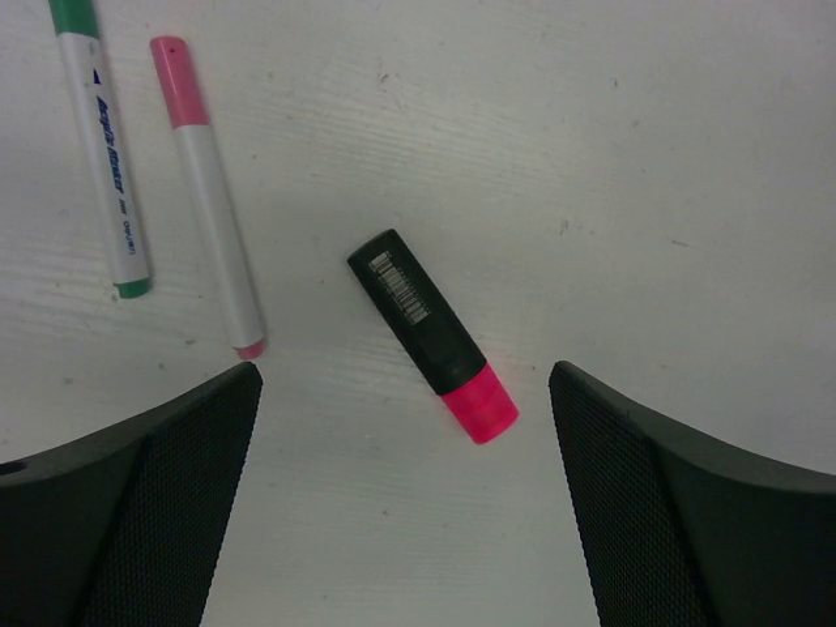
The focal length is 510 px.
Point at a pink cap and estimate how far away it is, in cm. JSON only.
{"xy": [483, 408], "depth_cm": 22.8}
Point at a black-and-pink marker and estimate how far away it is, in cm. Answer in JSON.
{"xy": [410, 303], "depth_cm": 21.3}
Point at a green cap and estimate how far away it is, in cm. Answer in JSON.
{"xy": [80, 20], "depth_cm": 17.3}
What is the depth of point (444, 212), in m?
0.220
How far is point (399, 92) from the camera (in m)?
0.205
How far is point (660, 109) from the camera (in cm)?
22.9
